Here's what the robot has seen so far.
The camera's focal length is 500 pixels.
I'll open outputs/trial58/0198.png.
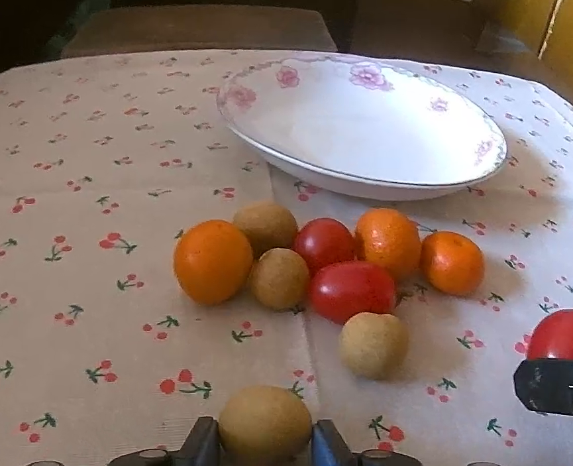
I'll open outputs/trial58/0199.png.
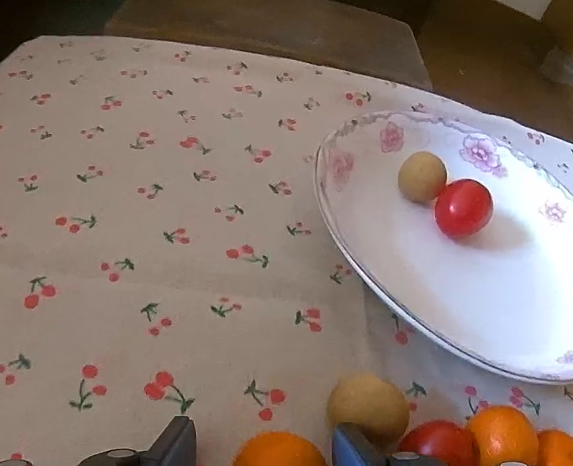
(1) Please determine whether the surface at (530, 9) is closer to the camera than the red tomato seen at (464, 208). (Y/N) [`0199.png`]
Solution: N.
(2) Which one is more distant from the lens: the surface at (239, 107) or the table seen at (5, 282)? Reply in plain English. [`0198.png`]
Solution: The surface at (239, 107), by depth.
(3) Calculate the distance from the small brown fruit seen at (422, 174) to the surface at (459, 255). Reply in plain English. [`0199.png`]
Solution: Roughly 4.7 centimetres in a straight line.
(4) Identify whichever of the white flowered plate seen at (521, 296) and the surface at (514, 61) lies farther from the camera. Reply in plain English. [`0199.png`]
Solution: Probably the surface at (514, 61).
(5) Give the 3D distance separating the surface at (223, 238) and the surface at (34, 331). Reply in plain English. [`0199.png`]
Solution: Close to 9.7 centimetres.
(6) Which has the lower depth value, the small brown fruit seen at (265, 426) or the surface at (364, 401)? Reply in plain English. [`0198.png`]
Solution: The small brown fruit seen at (265, 426), I think.
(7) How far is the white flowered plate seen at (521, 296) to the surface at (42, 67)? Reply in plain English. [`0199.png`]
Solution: Roughly 34.3 centimetres.
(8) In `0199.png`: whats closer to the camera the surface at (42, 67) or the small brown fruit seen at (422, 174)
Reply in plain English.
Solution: The closer one is the small brown fruit seen at (422, 174).
